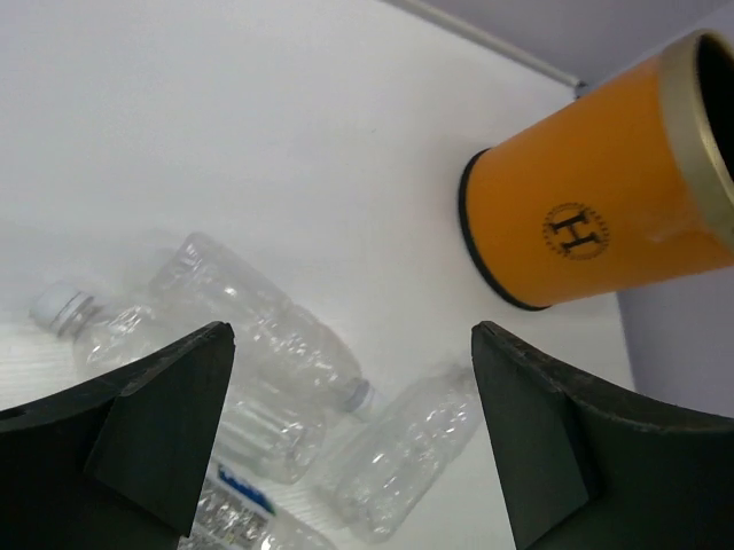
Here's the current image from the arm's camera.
The spot at pixel (x=536, y=322): less than 100 centimeters from camera?
[1] Yes
[2] No
[1]
Say the depth of the spot at pixel (x=482, y=358).
[1] 14.2 centimeters
[2] 8.4 centimeters
[1]
How far is the spot at pixel (x=361, y=39) from me, looking through this camera?
[1] 52.2 centimeters
[2] 216.9 centimeters
[3] 106.4 centimeters
[4] 25.6 centimeters
[1]
Determine whether the spot at pixel (x=686, y=77) is positioned farther from the camera than the spot at pixel (x=617, y=448).
[1] Yes
[2] No
[1]
nearer the camera? the spot at pixel (x=337, y=528) or the spot at pixel (x=591, y=242)
[1] the spot at pixel (x=337, y=528)
[2] the spot at pixel (x=591, y=242)
[1]
Report the point-to-point distance between the spot at pixel (x=536, y=322) and the spot at pixel (x=482, y=358).
[1] 14.6 centimeters
[2] 26.6 centimeters
[3] 48.5 centimeters
[4] 8.0 centimeters
[3]
